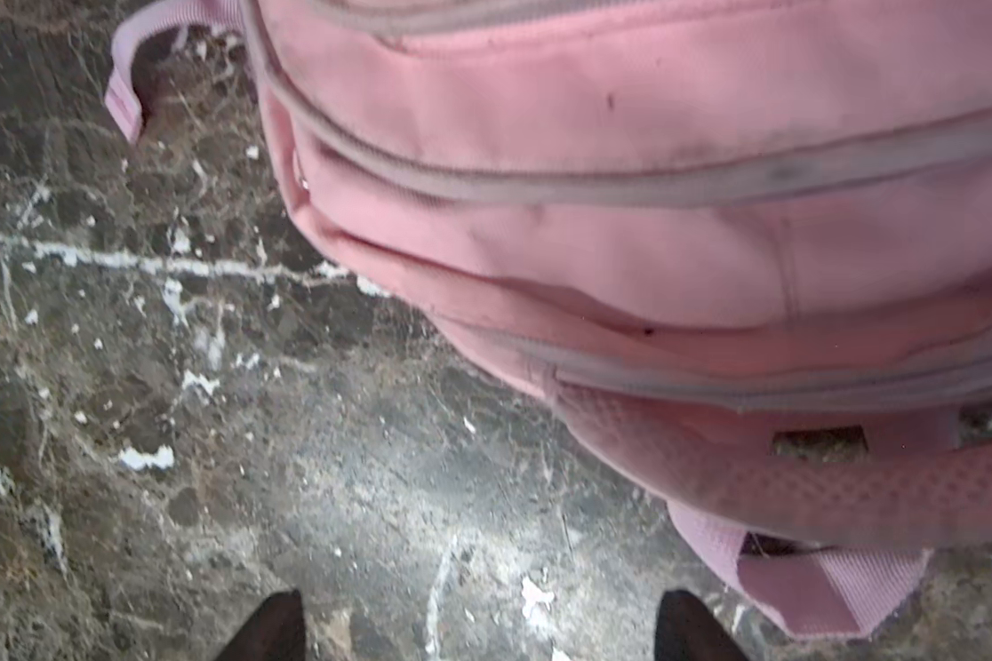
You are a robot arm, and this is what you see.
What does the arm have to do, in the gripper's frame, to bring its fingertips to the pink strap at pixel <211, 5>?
left: 10.8 centimeters, up: 7.2 centimeters, forward: 21.2 centimeters

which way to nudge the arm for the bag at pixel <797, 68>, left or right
right

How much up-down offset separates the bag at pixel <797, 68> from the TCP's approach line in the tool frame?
up: 7.0 centimeters

